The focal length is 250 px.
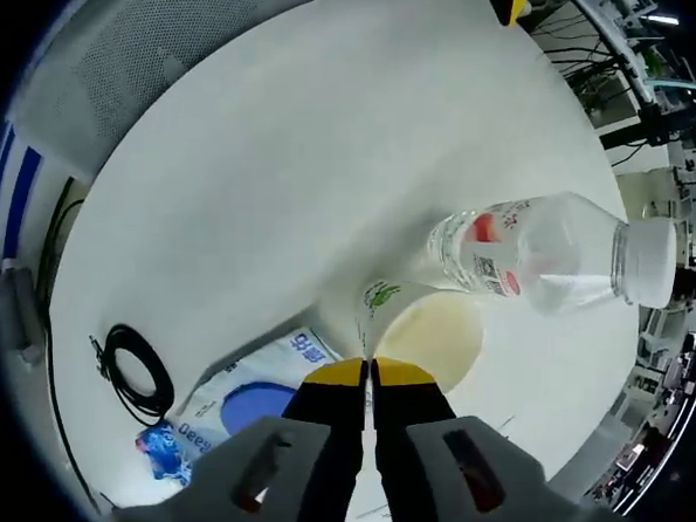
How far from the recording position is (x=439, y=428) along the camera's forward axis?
0.053m

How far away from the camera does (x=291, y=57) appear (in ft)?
0.552

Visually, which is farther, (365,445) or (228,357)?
(365,445)

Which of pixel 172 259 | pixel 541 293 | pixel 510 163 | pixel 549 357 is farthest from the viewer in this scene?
pixel 549 357

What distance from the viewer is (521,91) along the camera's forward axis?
7.69 inches

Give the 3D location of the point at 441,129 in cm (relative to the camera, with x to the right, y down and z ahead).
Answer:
(8.4, -11.9, 18.9)

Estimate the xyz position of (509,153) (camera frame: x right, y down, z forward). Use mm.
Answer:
(167, -110, 199)

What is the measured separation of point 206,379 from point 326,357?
12.4cm

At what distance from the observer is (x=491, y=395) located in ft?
0.722

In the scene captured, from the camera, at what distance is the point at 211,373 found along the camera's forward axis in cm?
18.5

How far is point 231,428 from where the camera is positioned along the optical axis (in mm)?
176

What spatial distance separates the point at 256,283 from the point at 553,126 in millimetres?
395

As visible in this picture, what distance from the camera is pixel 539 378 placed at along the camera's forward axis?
0.230 meters

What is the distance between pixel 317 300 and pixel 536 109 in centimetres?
34.2

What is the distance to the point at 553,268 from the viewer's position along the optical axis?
0.072 metres

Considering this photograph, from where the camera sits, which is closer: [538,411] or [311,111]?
[311,111]

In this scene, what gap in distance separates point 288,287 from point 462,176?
177mm

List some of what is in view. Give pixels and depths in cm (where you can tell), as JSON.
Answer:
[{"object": "small blue wrapper", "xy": [162, 453]}, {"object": "white table", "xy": [294, 150], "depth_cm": 17.8}, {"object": "paper cup", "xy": [435, 331], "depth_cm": 11.8}, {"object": "blue-and-white packet", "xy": [254, 398], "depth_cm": 17.7}, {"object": "clear water bottle", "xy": [526, 254]}, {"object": "coiled black cable", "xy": [139, 369]}]
